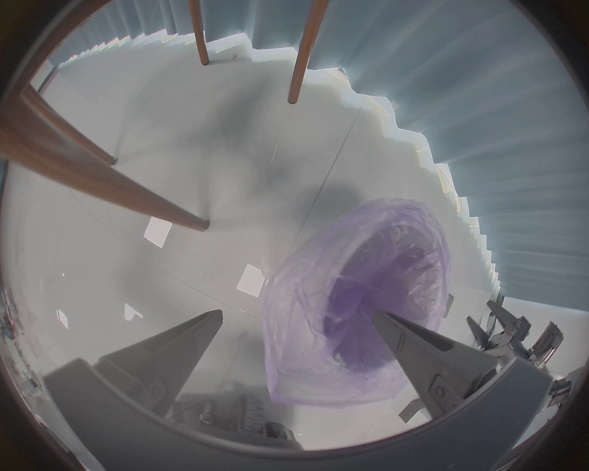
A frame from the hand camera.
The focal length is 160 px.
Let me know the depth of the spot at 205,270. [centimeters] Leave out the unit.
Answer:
35
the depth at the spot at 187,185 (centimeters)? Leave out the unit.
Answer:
33
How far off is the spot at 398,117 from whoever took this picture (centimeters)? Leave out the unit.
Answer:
41
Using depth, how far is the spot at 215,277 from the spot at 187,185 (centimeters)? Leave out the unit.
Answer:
23
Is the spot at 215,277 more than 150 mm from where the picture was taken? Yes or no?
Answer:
Yes
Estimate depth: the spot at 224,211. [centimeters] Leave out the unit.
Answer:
36
